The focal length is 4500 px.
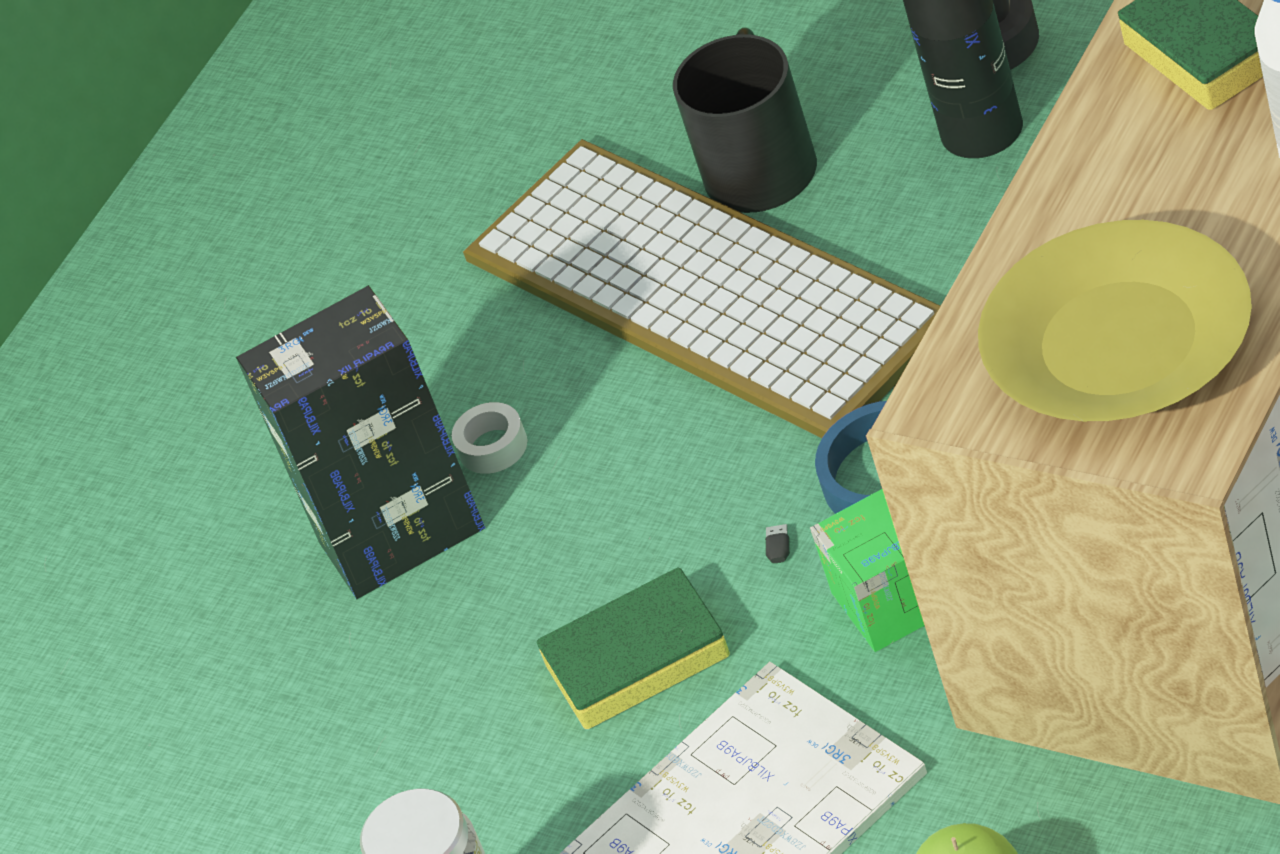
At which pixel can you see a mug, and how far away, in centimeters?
(745, 122), 314.3 centimeters

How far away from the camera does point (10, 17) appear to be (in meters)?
3.241

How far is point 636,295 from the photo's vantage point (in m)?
3.155

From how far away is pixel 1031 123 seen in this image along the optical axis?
319.8 cm

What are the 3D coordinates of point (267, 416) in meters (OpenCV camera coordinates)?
(-0.245, -0.007, 2.960)

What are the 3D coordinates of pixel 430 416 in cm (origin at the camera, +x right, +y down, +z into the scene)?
(-13.8, -0.7, 297.5)

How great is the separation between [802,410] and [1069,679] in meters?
0.375

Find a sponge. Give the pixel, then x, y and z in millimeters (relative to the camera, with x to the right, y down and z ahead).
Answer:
(633, 648), at (-4, 144, 2919)

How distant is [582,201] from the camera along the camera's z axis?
3232 mm

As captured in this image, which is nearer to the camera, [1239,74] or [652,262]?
[1239,74]

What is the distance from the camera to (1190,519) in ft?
8.408

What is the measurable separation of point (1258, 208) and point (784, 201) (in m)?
0.575

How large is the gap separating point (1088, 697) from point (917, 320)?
0.409 metres

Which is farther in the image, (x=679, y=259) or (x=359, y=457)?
(x=679, y=259)

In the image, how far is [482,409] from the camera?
3.111 m

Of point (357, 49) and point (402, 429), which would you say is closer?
point (402, 429)

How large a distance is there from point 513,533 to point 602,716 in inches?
7.50

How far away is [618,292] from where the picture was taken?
10.367ft

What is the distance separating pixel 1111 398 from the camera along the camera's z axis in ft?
8.564
